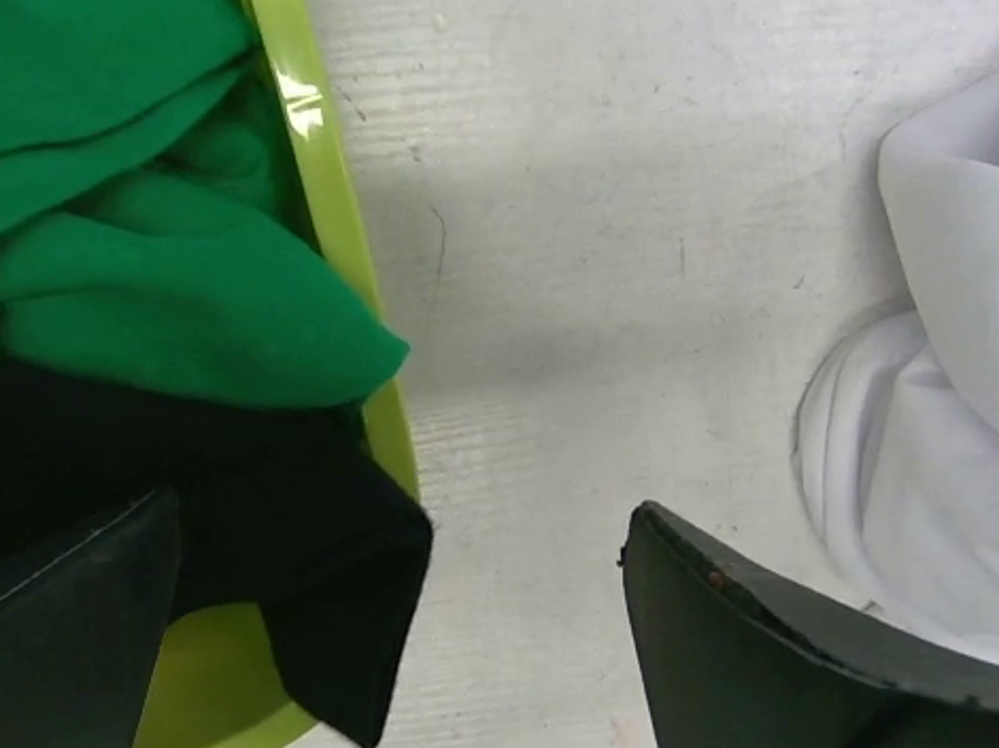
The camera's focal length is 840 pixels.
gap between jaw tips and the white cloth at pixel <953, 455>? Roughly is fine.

Distance from the claw tips to the white cloth at pixel <953, 455> is estimated at 14 centimetres.

